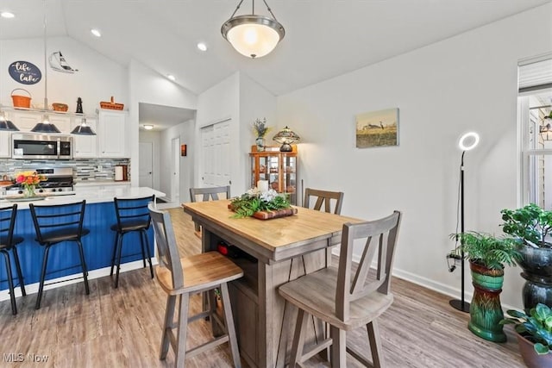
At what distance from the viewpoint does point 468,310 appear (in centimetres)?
238

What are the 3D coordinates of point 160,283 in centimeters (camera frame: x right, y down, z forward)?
(-68, 59, 157)

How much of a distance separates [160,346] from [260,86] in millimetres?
4010

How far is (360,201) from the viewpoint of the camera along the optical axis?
3.53 metres

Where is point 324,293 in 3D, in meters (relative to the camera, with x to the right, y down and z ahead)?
(0.26, 0.58, 1.40)

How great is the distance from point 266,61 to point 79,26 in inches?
138

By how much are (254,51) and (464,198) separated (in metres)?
2.34

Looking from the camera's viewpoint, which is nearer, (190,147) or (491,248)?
(491,248)

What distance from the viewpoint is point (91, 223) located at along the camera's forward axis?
10.1ft

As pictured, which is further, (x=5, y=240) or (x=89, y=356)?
(x=5, y=240)

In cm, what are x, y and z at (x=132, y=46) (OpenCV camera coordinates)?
(-259, -247, 481)

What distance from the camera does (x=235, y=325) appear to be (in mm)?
1839

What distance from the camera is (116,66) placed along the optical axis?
18.4 feet

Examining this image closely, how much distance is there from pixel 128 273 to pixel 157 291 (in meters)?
0.71

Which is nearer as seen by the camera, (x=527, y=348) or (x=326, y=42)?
(x=527, y=348)

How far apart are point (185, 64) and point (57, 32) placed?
2.45m

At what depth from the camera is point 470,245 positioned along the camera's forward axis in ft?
6.74

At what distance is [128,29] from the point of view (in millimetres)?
4332

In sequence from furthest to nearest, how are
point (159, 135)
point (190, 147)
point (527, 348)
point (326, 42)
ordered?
point (159, 135), point (190, 147), point (326, 42), point (527, 348)

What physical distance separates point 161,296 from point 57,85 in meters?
4.93

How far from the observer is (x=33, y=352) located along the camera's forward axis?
1.86 metres

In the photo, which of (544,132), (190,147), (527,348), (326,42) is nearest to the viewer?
(527,348)

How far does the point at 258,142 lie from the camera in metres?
4.45
